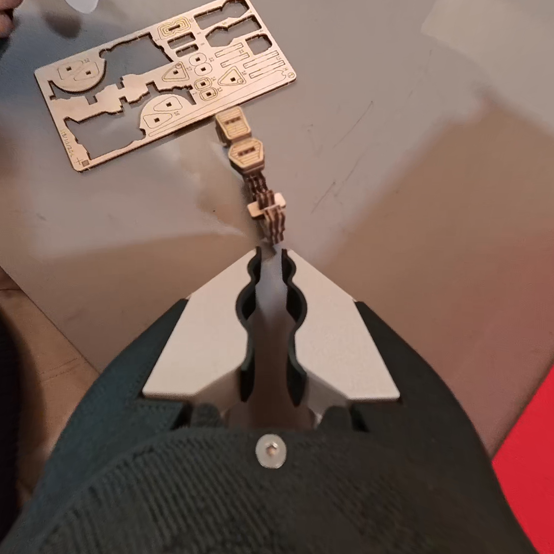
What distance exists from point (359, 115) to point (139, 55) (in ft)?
0.554

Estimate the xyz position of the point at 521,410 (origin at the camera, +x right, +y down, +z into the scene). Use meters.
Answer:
(0.138, 0.075, 0.150)

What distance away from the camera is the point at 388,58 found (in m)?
0.191

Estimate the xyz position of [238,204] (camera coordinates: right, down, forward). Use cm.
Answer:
(-2.6, -4.9, 16.8)

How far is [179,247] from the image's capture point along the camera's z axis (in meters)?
0.162

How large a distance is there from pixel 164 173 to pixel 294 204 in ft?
0.293

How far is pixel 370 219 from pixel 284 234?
0.187 ft

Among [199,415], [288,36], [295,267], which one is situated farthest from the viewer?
[288,36]

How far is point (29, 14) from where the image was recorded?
0.620 feet

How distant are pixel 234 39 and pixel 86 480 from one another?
0.260 meters

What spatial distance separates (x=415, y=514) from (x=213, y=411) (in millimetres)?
42

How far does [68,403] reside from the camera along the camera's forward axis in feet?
0.689

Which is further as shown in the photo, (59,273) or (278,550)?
(59,273)

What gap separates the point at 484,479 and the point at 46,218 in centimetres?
23.2

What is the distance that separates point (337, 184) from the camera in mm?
173

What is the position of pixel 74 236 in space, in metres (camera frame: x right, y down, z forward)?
(-0.129, -0.027, 0.161)

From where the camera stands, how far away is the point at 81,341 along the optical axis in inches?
5.90

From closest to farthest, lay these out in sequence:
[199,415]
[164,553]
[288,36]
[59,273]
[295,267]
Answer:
[164,553] → [199,415] → [295,267] → [59,273] → [288,36]

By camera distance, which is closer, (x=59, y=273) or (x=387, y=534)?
(x=387, y=534)

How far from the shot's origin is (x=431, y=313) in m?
0.159

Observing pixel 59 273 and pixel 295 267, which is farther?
pixel 59 273

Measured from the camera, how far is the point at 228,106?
0.180 m

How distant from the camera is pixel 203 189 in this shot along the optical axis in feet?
0.556
